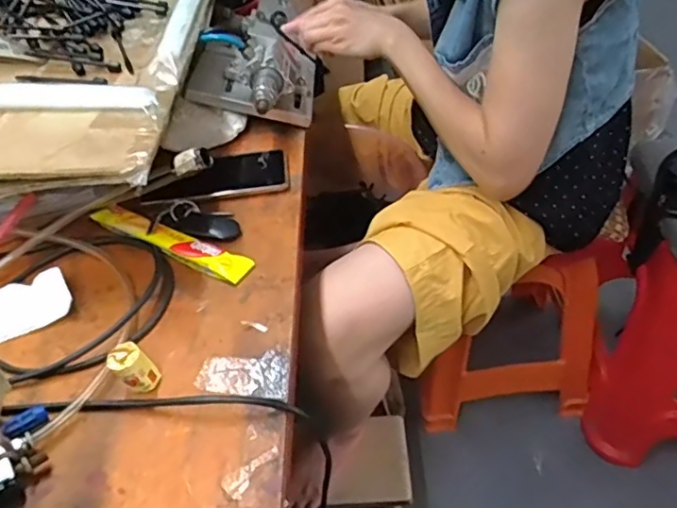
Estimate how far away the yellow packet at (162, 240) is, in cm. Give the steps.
Edges: (93, 213), (248, 274)
True size ≈ 17.0 cm
Size in the image = sqrt((248 - 93)^2 + (274 - 213)^2) = 167 px
Focal length ≈ 580 px
Distance from the camera = focal length * true size / size in the image = 580 * 17.0 / 167 = 59.0 cm
